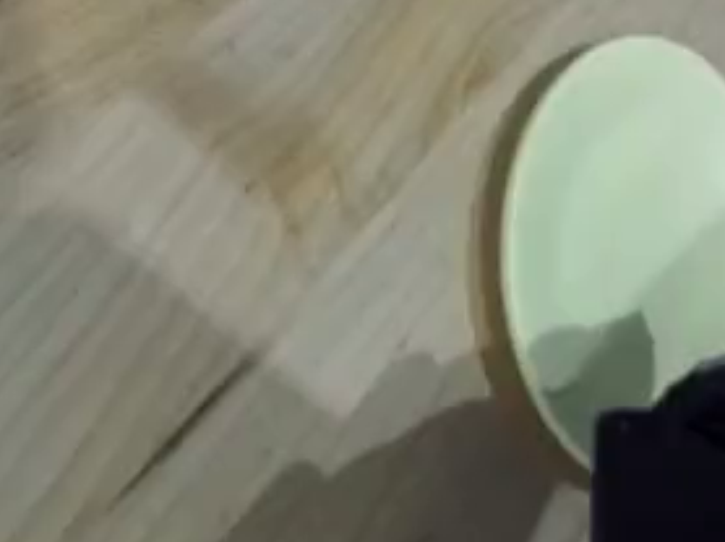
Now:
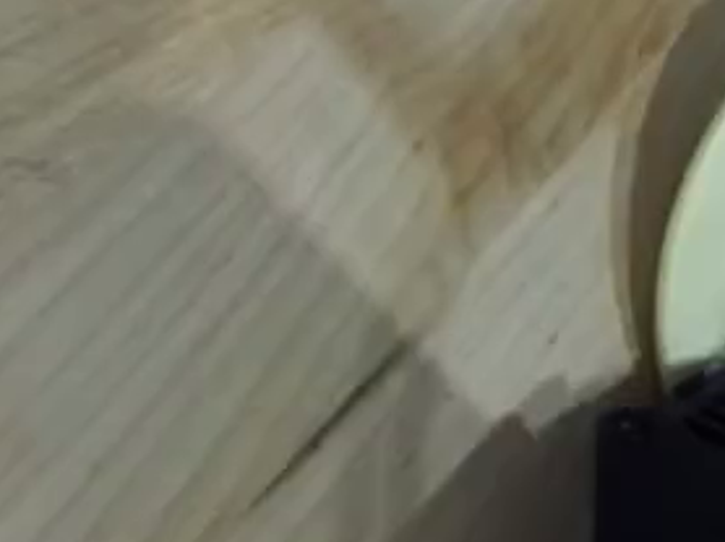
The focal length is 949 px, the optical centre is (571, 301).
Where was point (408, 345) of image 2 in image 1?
[255, 356]
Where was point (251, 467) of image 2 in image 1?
[112, 467]
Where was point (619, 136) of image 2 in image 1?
[452, 164]
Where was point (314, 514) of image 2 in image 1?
[176, 505]
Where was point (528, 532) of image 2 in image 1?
[392, 515]
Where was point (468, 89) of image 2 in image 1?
[293, 136]
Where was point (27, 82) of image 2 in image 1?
out of view
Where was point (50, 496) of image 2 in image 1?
out of view
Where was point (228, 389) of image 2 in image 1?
[84, 402]
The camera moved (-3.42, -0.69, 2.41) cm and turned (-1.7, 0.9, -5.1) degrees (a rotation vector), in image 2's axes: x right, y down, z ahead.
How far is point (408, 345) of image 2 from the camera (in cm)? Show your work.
Match in image 1: (255, 356)
Lens distortion: small
With the camera's turn undone = (255, 356) rotated by (1.7, -0.9, 5.1) degrees = (236, 299)
Parallax in x = 236 − 408 = -172 px
Pixels from centre = 236 − 571 = -335 px
Depth = (focal length × move right − pixels from centre × move ahead) / parallax = (949 × (-3.42) − (-335) × 2.41) / (-172) = (-3245.58 − (-807.35)) / (-172) = -2438.23 / (-172) = 14.2 cm
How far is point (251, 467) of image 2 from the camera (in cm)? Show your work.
Match in image 1: (112, 467)
Lens distortion: small
With the camera's turn undone = (112, 467) rotated by (1.7, -0.9, 5.1) degrees = (84, 397)
Parallax in x = 84 − 251 = -167 px
Pixels from centre = 84 − 571 = -487 px
Depth = (focal length × move right − pixels from centre × move ahead) / parallax = (949 × (-3.42) − (-487) × 2.41) / (-167) = (-3245.58 − (-1173.67)) / (-167) = -2071.91 / (-167) = 12.4 cm
